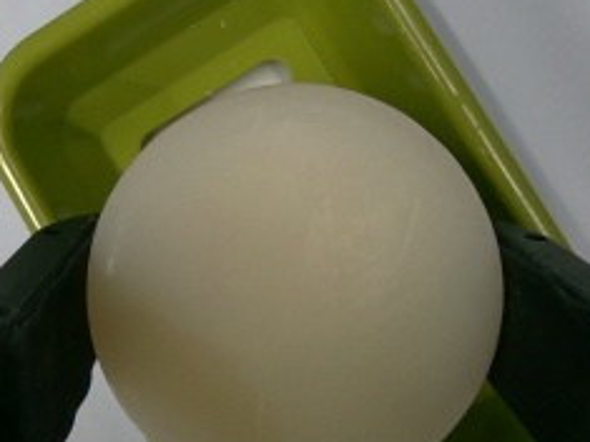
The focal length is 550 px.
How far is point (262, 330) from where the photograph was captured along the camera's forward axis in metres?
0.076

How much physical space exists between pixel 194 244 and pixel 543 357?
0.166ft

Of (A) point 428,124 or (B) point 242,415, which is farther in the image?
(A) point 428,124

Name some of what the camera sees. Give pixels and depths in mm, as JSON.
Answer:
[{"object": "cream ball", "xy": [295, 290], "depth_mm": 75}]

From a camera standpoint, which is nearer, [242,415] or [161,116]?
[242,415]

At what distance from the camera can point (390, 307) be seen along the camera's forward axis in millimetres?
77

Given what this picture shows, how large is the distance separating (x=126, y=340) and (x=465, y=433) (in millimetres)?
79

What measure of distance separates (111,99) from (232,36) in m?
0.033

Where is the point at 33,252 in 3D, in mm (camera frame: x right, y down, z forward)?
(-39, 5, 77)

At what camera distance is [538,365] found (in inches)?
3.19

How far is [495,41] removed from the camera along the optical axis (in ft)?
0.472

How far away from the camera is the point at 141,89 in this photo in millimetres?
130

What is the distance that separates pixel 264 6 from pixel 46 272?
3.36 inches

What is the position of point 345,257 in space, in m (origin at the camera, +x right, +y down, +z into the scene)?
(0.007, 0.005, 0.076)

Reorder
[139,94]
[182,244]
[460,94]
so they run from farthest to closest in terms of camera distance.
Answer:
[139,94] > [460,94] > [182,244]

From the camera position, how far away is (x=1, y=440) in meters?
0.063

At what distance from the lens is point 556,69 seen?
14.4 centimetres

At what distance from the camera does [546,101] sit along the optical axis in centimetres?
14.4
